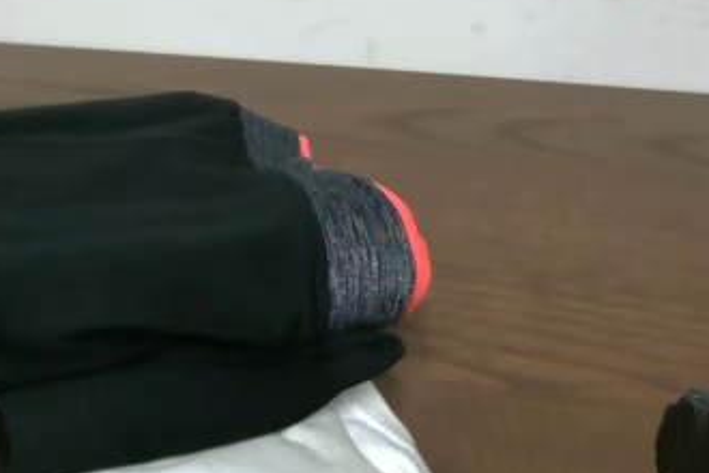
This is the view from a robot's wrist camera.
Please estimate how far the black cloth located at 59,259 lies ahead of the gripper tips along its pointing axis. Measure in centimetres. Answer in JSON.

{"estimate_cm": 10.4}

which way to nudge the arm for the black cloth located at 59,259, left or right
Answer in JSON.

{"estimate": "left"}

